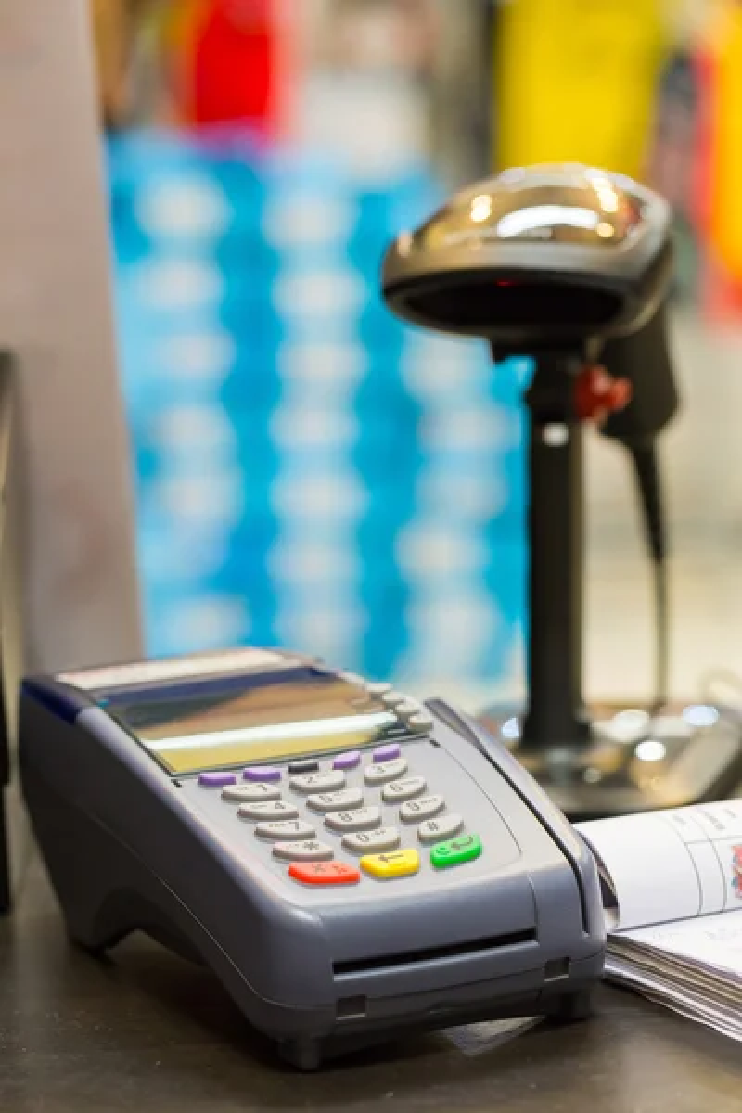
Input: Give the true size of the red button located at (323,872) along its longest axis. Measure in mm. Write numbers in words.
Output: Nineteen millimetres
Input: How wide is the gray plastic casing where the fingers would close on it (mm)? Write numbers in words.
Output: One hundred nine millimetres
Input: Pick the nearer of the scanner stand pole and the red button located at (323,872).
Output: The red button
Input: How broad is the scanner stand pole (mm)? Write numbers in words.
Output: Nineteen millimetres
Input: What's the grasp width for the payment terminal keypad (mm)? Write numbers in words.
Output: Fifty-six millimetres
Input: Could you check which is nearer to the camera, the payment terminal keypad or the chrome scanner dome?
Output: The payment terminal keypad
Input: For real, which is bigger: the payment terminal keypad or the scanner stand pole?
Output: The scanner stand pole
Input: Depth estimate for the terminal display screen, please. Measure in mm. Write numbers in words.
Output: Eight hundred ten millimetres
